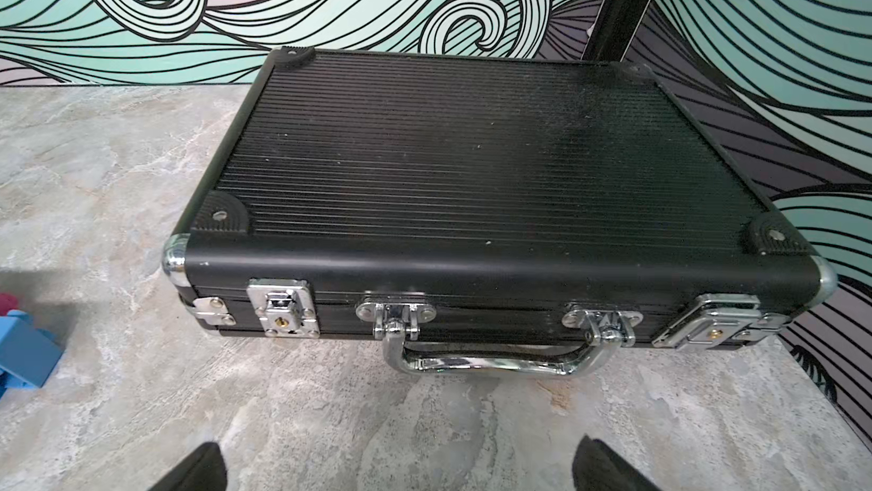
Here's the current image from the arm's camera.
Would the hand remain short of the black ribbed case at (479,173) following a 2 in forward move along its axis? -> Yes.
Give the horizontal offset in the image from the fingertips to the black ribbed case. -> 2 in right.
